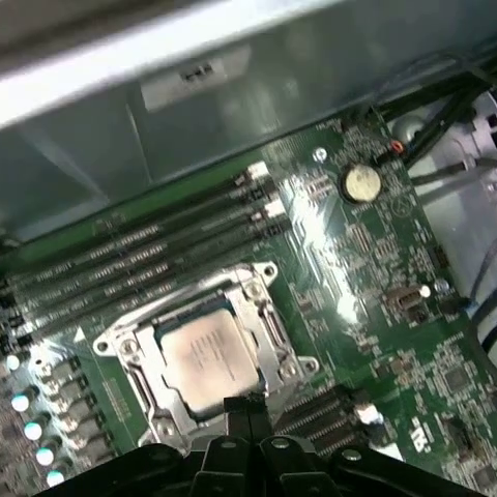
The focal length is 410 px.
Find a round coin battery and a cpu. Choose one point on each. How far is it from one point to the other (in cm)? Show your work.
Round coin battery: pixel (360, 183), depth ~ 22.1 cm
Cpu: pixel (204, 355), depth ~ 20.7 cm
Gap across the image ~ 12.2 cm
Depth gap = 22.1 - 20.7 = 1.4 cm
Straight-line distance = sqrt(gap across the image**2 + depth gap**2) = sqrt(12.2**2 + 1.4**2) = 12.3 cm
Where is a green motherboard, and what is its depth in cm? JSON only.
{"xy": [379, 312], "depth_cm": 22.7}
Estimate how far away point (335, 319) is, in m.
0.223
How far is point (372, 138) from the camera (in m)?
0.229
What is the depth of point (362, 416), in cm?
20.6
